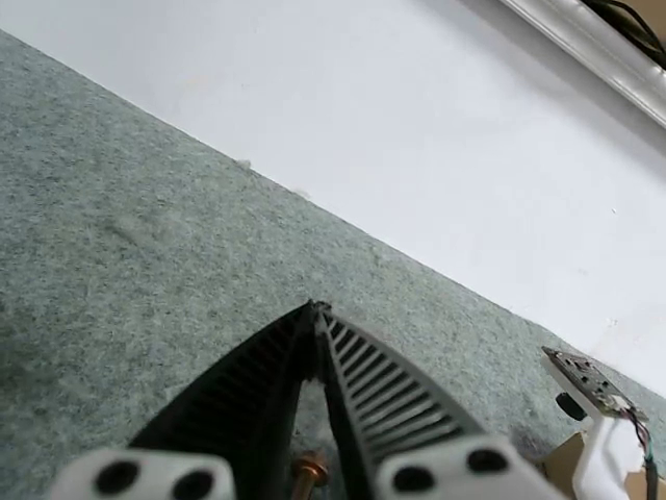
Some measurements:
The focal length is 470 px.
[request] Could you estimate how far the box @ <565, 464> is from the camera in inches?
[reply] ~13 inches
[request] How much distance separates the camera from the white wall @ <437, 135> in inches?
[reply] ~17 inches
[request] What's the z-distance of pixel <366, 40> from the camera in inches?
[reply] ~16 inches
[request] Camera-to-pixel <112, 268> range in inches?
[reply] ~11 inches
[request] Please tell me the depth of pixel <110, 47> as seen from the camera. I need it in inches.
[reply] ~16 inches
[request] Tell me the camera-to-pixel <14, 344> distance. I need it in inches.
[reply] ~8 inches
